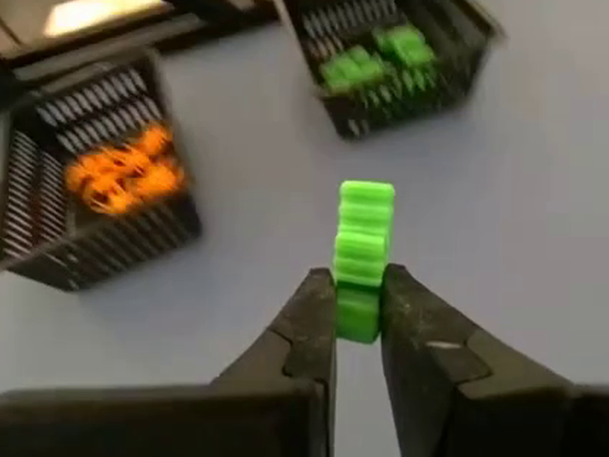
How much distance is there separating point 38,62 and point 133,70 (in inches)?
7.12

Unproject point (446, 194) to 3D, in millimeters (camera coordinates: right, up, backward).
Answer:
(79, 19, -263)

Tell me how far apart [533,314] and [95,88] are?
1.018 ft

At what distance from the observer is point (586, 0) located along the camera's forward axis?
340 millimetres

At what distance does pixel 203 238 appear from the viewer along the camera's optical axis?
28.4 centimetres

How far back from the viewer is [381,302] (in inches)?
3.81

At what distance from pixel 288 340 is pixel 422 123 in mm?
257

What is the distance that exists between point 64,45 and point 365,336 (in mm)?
470

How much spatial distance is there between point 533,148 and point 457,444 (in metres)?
0.247

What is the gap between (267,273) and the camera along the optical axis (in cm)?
25.8

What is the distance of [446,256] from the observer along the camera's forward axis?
0.786ft

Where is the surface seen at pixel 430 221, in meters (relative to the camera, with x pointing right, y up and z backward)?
(0.068, 0.004, -0.255)

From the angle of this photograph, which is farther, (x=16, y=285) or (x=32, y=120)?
(x=32, y=120)

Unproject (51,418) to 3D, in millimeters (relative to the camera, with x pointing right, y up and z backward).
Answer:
(-18, -14, -35)

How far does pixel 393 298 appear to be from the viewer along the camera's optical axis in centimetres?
8.9

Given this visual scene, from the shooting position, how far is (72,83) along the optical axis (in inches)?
12.87

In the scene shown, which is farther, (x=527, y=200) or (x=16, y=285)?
(x=16, y=285)

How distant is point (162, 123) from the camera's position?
1.138ft

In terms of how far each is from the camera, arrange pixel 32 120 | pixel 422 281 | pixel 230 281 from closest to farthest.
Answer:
1. pixel 422 281
2. pixel 230 281
3. pixel 32 120

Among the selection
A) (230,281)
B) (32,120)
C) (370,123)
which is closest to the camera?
(230,281)

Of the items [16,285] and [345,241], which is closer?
[345,241]

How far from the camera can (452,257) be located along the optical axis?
0.783ft

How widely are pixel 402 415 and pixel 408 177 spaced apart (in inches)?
8.06
